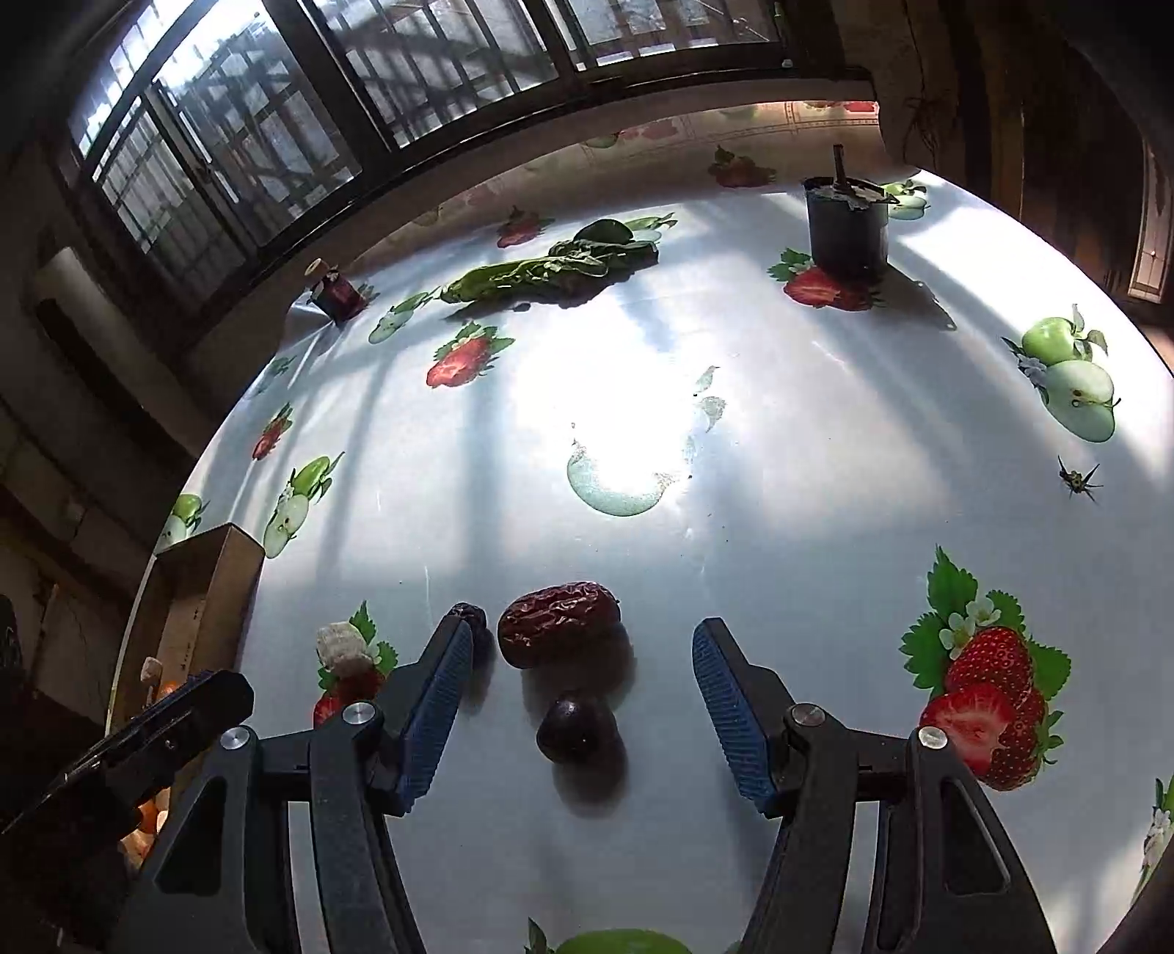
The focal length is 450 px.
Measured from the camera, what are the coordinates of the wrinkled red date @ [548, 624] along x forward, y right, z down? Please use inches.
(5.8, -0.4, 1.6)
